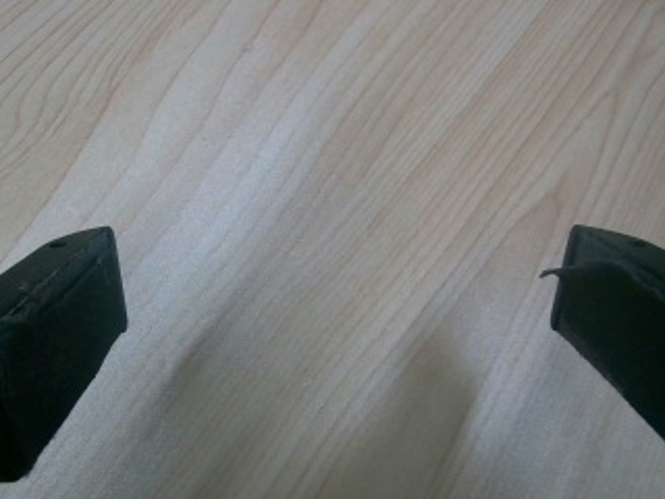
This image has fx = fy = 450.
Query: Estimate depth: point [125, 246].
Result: 124 millimetres
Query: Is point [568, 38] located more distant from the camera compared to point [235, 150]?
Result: yep
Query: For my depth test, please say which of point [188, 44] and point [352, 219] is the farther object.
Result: point [188, 44]
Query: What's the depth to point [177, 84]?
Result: 148 millimetres
